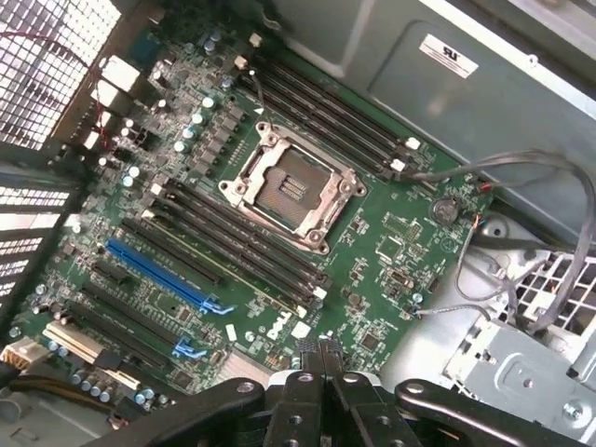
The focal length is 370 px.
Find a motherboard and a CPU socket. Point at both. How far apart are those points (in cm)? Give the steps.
Motherboard: at (251, 223), depth ≈ 29.7 cm
CPU socket: at (291, 188), depth ≈ 29.5 cm
Difference across the image ≈ 4.2 cm
Depth difference = 29.7 - 29.5 = 0.2 cm
Total distance = √(difference across the image² + depth difference²) = √(4.2² + 0.2²) = 4.2 cm
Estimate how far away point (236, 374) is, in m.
0.29
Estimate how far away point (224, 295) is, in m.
0.30
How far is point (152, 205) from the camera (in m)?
0.28
